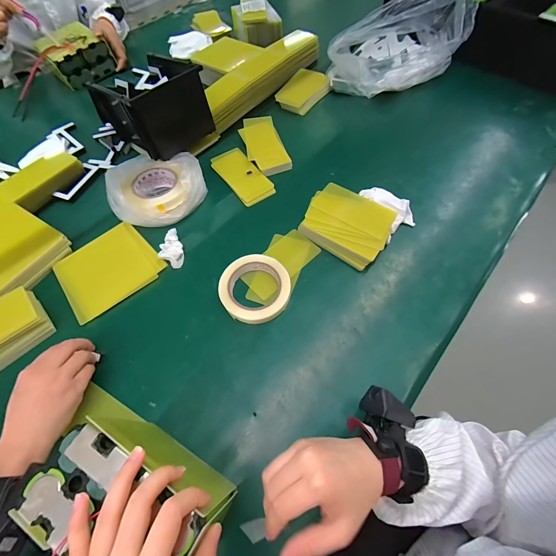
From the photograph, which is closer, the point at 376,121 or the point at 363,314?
the point at 363,314

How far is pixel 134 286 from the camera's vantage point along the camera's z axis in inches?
18.48

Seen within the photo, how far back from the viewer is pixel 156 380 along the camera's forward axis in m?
0.399

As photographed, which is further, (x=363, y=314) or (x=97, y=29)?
(x=97, y=29)

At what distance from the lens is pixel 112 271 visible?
1.570 feet

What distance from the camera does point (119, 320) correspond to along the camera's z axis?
1.462 feet

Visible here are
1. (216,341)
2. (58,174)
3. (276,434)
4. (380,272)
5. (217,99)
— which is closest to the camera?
(276,434)

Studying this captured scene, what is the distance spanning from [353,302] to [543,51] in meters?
0.768

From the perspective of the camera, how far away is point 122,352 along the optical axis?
1.382 feet

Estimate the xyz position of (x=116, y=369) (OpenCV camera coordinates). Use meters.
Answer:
(-0.235, 0.133, 0.408)

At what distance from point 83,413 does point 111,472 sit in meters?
0.163

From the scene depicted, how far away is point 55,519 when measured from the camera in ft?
0.698

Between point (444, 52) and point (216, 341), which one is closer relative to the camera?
point (216, 341)

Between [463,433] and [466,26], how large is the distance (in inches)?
31.12

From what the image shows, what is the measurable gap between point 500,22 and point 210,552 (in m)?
1.127

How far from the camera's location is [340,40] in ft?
2.164

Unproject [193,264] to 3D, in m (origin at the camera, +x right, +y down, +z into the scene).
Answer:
(-0.146, -0.024, 0.485)

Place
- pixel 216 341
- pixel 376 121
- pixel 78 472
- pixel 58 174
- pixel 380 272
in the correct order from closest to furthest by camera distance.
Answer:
pixel 78 472 < pixel 216 341 < pixel 380 272 < pixel 58 174 < pixel 376 121

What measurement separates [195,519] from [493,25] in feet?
3.661

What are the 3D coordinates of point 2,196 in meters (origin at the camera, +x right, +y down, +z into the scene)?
(-0.501, -0.148, 0.507)

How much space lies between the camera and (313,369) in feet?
1.291

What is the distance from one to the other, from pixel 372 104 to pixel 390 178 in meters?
0.268

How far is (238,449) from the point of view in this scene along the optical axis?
353 mm
